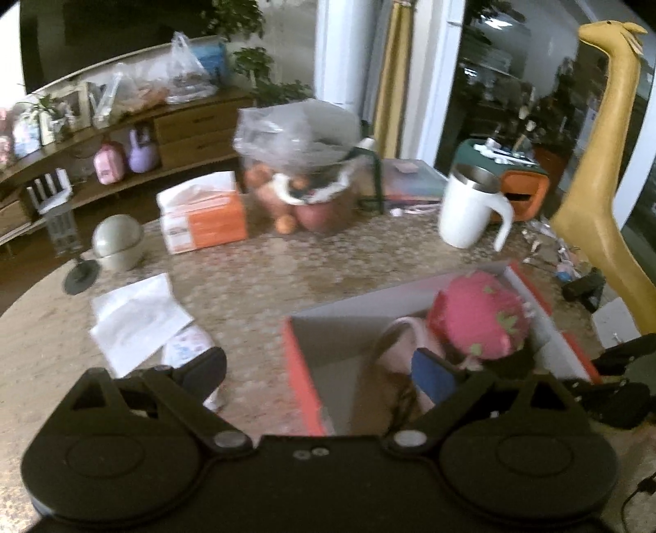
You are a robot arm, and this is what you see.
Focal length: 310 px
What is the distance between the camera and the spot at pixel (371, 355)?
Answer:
12.7 inches
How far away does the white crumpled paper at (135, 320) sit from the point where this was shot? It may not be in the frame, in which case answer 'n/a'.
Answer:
13.5 inches
